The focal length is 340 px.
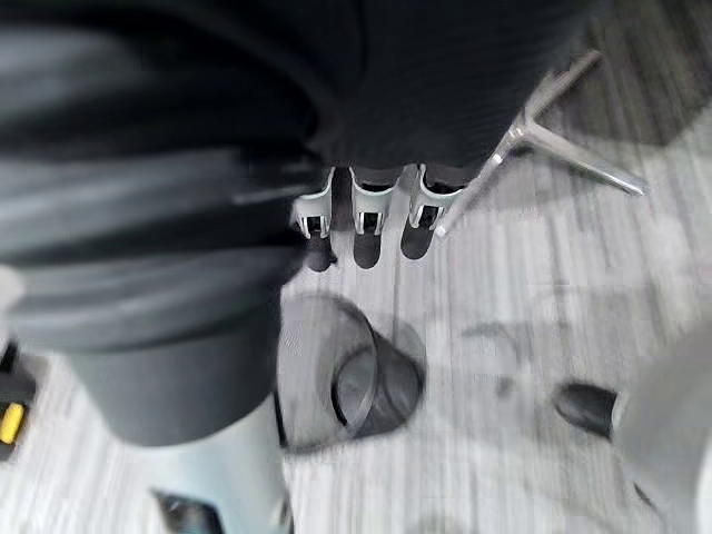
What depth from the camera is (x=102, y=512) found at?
858 mm

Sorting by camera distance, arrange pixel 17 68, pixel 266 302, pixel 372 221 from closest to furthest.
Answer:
pixel 17 68, pixel 266 302, pixel 372 221

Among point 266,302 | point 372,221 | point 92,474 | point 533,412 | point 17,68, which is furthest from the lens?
point 92,474

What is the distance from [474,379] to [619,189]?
1.282 feet

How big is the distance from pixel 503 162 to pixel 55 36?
0.713 m

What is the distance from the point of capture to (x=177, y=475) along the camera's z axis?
59 millimetres

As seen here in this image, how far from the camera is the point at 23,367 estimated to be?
1.316 m

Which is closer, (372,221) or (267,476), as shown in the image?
(267,476)

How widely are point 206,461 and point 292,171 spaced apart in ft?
0.174

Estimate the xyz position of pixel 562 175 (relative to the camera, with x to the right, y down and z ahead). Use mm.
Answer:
(376, -185, 581)

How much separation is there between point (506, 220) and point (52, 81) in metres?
0.664

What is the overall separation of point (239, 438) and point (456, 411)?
571 millimetres

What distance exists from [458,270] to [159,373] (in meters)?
0.626

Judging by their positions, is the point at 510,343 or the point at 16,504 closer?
the point at 510,343

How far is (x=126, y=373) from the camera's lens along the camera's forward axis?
51 millimetres

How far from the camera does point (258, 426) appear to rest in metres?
0.067

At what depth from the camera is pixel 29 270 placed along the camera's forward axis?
43mm

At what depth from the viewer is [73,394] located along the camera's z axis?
1.110 meters

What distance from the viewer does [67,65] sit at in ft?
0.119

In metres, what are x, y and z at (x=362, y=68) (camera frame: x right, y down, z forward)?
(0.002, -0.030, 0.047)

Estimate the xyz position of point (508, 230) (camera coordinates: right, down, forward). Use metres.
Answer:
(0.294, -0.092, 0.605)

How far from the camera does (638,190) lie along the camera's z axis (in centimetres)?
53.2

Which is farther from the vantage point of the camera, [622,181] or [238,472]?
[622,181]
